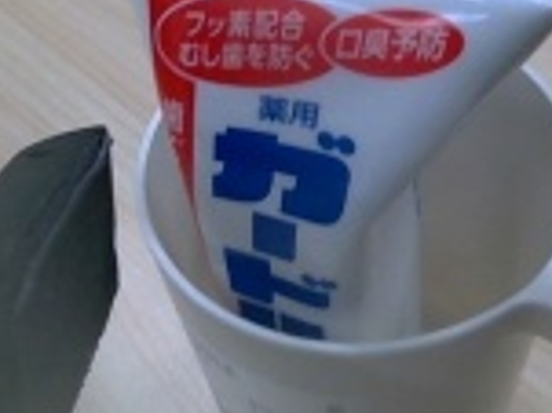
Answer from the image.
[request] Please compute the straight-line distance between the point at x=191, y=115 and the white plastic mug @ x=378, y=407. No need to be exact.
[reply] 6 centimeters
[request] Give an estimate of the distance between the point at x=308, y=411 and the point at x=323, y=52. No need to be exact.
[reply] 6 centimeters
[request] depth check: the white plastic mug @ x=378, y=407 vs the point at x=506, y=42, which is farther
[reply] the white plastic mug @ x=378, y=407
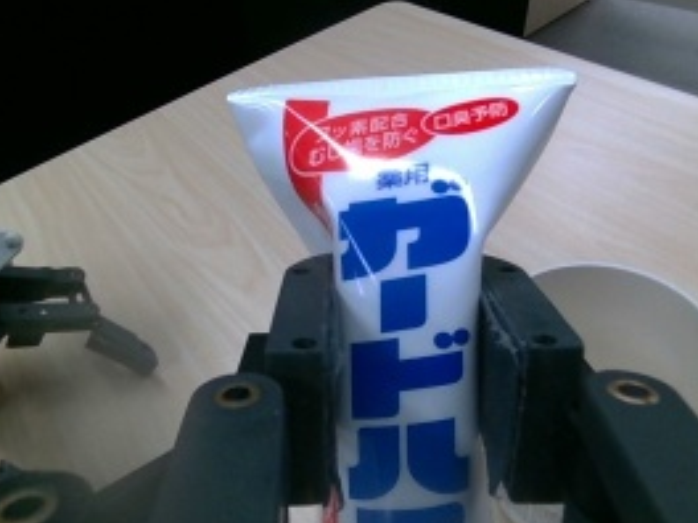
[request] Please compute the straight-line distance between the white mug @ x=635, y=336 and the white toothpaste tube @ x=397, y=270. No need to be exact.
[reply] 17 centimeters
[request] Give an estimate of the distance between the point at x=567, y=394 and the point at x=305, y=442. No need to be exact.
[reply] 4 centimeters
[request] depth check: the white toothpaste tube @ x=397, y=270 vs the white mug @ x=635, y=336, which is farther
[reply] the white mug
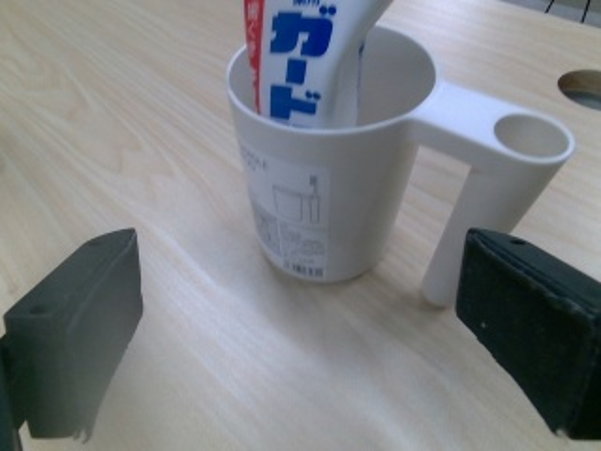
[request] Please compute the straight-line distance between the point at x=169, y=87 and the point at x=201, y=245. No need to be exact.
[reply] 16 centimeters
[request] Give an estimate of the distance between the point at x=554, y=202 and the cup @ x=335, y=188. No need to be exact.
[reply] 16 centimeters
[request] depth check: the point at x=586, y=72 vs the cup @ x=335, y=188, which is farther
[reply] the point at x=586, y=72
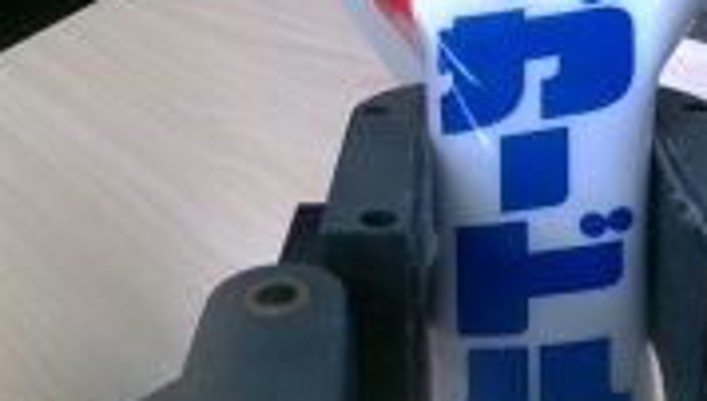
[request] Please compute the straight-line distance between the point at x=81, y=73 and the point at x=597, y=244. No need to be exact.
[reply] 47 centimeters
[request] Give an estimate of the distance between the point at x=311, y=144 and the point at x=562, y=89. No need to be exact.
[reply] 34 centimeters
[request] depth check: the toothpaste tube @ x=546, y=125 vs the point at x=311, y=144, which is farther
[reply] the point at x=311, y=144
